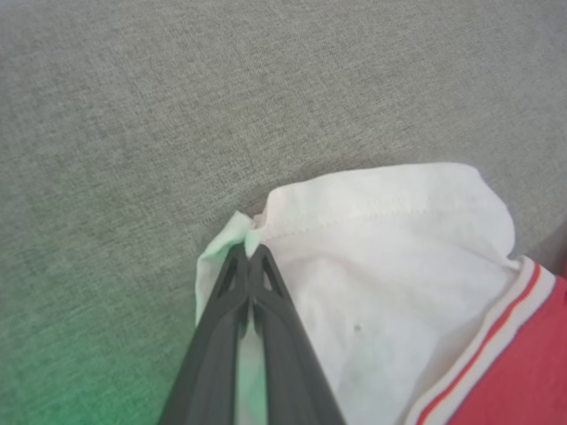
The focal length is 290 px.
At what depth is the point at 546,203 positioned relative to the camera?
0.191 metres

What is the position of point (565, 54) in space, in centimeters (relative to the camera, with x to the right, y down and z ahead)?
(23.8, -13.3, 24.8)

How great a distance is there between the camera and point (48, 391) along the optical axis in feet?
0.267

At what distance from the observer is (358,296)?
0.116 meters

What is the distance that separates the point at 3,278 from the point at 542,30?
38.0 centimetres

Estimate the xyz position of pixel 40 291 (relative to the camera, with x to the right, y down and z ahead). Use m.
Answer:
(-0.078, 0.026, 0.085)

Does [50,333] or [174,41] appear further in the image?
[174,41]

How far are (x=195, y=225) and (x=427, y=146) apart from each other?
0.126 metres

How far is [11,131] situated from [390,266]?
152mm

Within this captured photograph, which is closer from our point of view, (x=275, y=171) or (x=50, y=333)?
(x=50, y=333)

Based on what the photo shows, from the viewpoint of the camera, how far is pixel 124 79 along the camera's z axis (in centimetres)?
10.5

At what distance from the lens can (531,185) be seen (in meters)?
0.187

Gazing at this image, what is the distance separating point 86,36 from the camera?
0.101 meters

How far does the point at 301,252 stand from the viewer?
115 millimetres

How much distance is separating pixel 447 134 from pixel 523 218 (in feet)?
0.227

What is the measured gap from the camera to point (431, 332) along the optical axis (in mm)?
127

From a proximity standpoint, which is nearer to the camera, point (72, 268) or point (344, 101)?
point (72, 268)

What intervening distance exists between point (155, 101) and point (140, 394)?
0.344 ft

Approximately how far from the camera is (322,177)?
0.120 metres

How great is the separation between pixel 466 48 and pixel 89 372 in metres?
0.259

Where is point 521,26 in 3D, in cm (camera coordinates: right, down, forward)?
(18.5, -14.4, 22.7)
